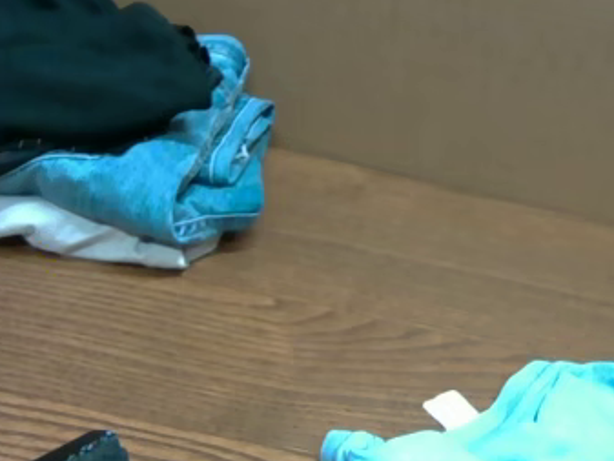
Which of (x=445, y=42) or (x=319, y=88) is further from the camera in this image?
(x=319, y=88)

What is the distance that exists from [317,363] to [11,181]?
216mm

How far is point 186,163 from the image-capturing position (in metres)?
0.408

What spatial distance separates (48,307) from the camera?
0.374 m

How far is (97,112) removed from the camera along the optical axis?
390mm

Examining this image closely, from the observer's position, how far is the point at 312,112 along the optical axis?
1.985ft

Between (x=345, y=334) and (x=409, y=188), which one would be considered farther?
(x=409, y=188)

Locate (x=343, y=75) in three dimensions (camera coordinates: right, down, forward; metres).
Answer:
(0.037, -0.149, 0.580)

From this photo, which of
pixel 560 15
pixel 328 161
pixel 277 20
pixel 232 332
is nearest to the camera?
pixel 232 332

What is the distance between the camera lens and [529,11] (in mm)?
510

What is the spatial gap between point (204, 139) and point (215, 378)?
181mm

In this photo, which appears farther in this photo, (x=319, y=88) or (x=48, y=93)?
(x=319, y=88)

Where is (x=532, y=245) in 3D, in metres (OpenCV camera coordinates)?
(0.207, 0.013, 0.518)

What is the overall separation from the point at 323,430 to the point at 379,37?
15.00 inches

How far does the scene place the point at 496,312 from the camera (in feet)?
1.374

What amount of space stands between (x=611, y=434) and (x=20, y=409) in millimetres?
311

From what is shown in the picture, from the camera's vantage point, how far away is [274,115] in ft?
1.830

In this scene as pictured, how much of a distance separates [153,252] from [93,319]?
60mm

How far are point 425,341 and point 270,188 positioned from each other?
22.8cm

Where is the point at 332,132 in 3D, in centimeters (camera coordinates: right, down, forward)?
(2.8, -9.9, 61.0)

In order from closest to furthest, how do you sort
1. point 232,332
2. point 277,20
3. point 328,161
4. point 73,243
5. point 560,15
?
point 232,332, point 73,243, point 560,15, point 277,20, point 328,161

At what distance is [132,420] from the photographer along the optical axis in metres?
0.307

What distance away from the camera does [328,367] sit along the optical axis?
35.2 cm
